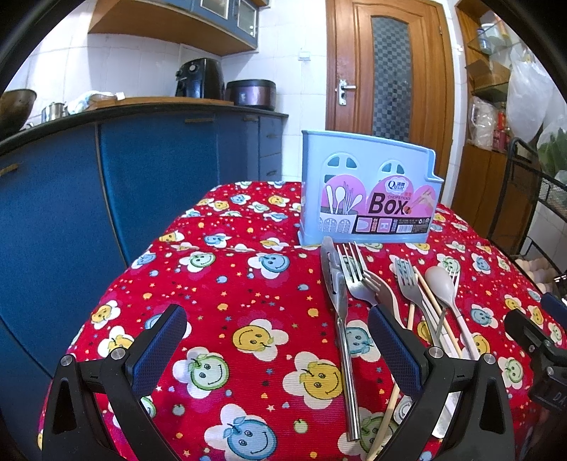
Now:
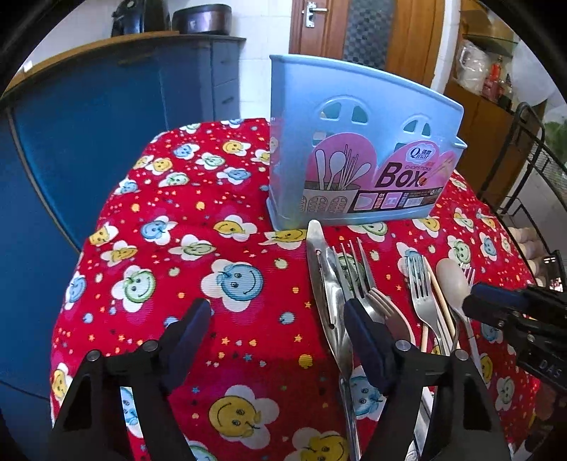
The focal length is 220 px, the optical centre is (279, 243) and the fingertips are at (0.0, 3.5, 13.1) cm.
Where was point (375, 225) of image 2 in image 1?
[373, 243]
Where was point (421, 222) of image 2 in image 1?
[413, 244]
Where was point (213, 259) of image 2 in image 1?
[257, 252]
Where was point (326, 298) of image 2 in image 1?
[331, 278]
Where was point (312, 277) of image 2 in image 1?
[323, 267]
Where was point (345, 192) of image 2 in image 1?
[348, 216]
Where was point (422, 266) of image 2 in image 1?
[408, 267]
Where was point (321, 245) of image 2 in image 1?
[330, 249]
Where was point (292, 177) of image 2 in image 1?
[312, 205]
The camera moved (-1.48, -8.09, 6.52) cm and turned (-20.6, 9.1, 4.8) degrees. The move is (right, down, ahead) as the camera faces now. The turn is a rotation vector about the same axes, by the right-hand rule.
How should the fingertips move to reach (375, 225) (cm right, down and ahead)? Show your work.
Match in image 1: (373, 243)
Lens distortion: small
Without the rotation = (373, 243) rotated by (20.6, -9.1, -4.8) degrees = (335, 156)
Parallax in y = 156 - 225 = -69 px
Pixels from centre = 156 - 243 = -87 px
Depth = (focal length * move down - pixels from centre * move ahead) / parallax = (220 * (-8.09) - (-87) * 6.52) / (-69) = (-1779.8 - (-567.24)) / (-69) = -1212.56 / (-69) = 17.6 cm
Right of the camera ~ 8.3 cm
Down from the camera ~ -1.5 cm
Offset = (right, down, depth) - fingertips = (8.3, -1.5, 17.6) - (0.0, 3.5, 13.1) = (8.3, -5.0, 4.5) cm
If I closed now, would that point be between the fingertips? no
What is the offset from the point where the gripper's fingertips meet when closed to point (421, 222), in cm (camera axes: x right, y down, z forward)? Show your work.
Match in image 1: (413, 244)
Lens distortion: large, but it has little effect on this depth
Without the rotation = (413, 244) rotated by (20.6, -9.1, -4.8) degrees = (373, 155)
Parallax in y = 155 - 222 = -67 px
Pixels from centre = 155 - 243 = -88 px
Depth = (focal length * move down - pixels from centre * move ahead) / parallax = (220 * (-8.09) - (-88) * 6.52) / (-67) = (-1779.8 - (-573.76)) / (-67) = -1206.04 / (-67) = 18.0 cm
Right of the camera ~ 13.7 cm
Down from the camera ~ -2.0 cm
Offset = (right, down, depth) - fingertips = (13.7, -2.0, 18.0) - (0.0, 3.5, 13.1) = (13.7, -5.5, 4.9) cm
If I closed now, would that point be between the fingertips? no
